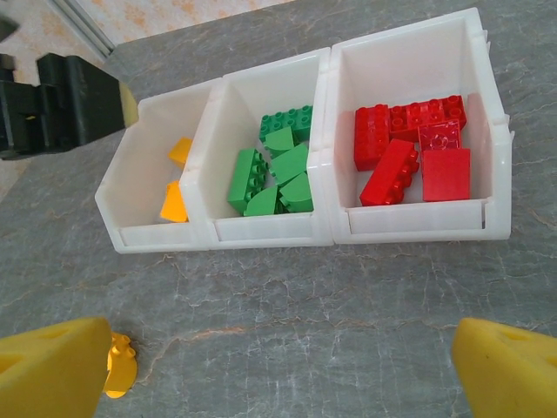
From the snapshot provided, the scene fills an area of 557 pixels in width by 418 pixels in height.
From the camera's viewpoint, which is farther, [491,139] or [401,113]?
[401,113]

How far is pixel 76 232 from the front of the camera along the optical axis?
46.3cm

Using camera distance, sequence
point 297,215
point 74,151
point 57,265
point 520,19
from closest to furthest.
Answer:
point 297,215, point 520,19, point 57,265, point 74,151

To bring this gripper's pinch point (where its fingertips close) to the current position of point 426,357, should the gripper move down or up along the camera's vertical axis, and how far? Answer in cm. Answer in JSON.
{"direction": "down", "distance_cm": 6.8}

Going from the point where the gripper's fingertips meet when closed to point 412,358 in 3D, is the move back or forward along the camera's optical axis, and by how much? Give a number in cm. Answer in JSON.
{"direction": "forward", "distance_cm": 14.0}

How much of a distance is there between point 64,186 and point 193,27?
0.382 m

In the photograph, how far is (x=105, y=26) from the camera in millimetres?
772

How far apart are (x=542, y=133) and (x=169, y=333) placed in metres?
0.371

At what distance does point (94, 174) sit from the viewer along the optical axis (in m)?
0.521

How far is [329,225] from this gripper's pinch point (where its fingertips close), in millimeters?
174

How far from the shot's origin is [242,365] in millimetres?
278

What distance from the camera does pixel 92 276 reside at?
405mm

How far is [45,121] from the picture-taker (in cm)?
21.9

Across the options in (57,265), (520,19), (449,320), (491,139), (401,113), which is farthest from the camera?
(57,265)

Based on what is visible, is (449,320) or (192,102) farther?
(192,102)

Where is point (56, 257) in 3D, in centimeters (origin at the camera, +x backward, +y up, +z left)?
(-45.3, -6.8, 30.4)

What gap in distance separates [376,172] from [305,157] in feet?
0.229

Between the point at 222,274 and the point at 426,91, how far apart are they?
26.3 cm

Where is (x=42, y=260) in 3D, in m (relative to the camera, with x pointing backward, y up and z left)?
(-0.461, -0.074, 0.328)

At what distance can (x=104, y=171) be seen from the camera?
51.6 cm

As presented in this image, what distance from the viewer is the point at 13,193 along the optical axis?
1.967ft

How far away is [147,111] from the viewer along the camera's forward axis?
403mm

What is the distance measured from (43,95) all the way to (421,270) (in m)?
0.291

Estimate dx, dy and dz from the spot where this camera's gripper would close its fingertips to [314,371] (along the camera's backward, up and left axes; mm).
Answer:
(-160, -88, -24)

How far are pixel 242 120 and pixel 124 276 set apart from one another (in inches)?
8.63

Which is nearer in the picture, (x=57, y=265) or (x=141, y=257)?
(x=141, y=257)

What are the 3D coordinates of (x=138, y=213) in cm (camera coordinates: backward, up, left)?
(-38.3, -0.8, 16.2)
